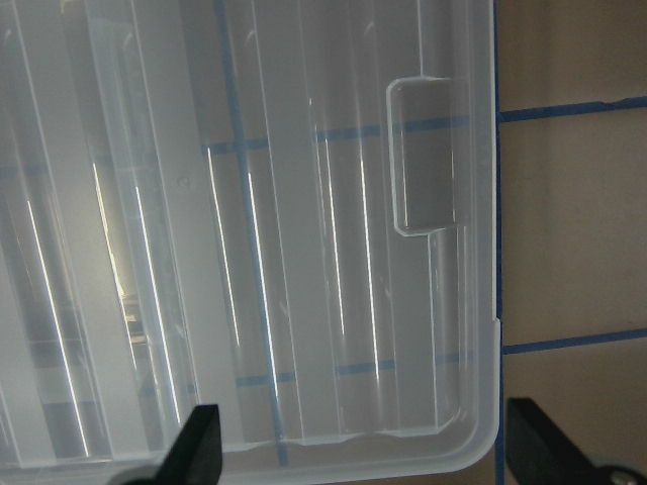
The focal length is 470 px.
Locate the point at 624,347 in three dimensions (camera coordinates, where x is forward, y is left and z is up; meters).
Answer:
(0.502, -0.320, -0.112)

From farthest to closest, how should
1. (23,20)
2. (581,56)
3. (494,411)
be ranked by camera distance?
(581,56) > (23,20) > (494,411)

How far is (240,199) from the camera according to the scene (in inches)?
17.57

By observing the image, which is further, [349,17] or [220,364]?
[220,364]

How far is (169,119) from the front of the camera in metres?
0.43

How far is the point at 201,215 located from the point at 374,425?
11.35 inches

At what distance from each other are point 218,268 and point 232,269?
0.042 ft

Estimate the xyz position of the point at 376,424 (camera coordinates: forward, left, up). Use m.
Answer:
(0.509, -0.055, -0.197)

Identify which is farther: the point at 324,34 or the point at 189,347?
the point at 189,347

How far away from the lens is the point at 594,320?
49.3 cm

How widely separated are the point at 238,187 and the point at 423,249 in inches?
7.47

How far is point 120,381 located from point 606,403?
52.2cm

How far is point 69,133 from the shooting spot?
42.5cm

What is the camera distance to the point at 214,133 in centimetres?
43.2

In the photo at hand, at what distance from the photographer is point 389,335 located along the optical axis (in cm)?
48.6

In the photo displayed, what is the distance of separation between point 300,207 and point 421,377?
22.1 cm

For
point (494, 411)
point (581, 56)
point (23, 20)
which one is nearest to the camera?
point (494, 411)

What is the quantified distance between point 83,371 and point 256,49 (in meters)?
0.36

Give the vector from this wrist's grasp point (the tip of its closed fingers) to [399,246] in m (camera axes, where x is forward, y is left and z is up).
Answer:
(0.304, -0.061, 0.054)

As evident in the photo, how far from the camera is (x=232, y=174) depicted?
441 mm

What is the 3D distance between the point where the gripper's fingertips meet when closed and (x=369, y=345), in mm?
332

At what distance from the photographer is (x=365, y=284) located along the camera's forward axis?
0.47 metres

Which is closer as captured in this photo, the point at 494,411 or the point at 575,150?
the point at 494,411

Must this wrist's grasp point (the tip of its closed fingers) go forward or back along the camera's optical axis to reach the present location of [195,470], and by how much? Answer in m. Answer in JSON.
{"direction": "back", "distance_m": 0.042}

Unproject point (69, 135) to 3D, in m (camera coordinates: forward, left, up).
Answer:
(0.425, 0.232, 0.097)

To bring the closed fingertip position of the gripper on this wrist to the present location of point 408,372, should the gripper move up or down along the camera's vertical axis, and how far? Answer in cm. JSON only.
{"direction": "down", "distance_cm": 7.9}

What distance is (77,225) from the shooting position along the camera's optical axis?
0.44 meters
